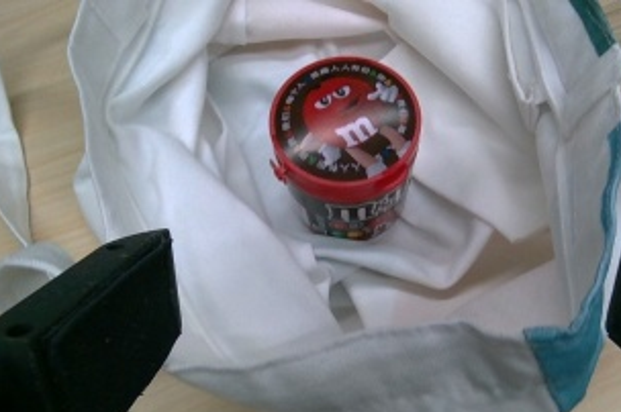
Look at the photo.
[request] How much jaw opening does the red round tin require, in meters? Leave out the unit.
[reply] 0.058
